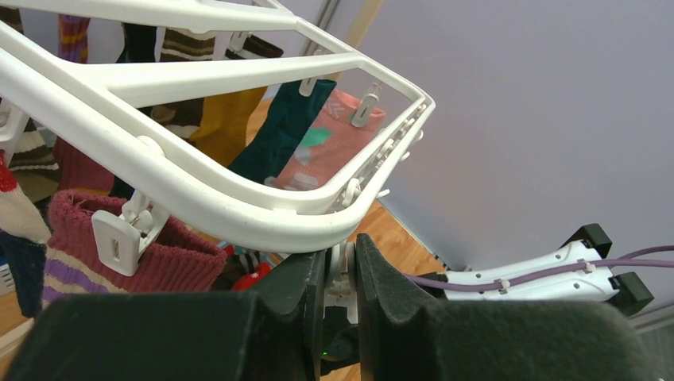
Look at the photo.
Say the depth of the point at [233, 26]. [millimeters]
Around 279 mm.

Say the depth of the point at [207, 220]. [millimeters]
Around 96 mm.

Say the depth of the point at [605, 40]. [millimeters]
Around 603 mm.

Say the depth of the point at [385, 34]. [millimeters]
Around 825 mm.

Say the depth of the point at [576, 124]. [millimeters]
Around 672 mm.

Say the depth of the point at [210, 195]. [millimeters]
Around 96 mm.

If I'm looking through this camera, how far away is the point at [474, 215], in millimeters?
Around 867 mm.

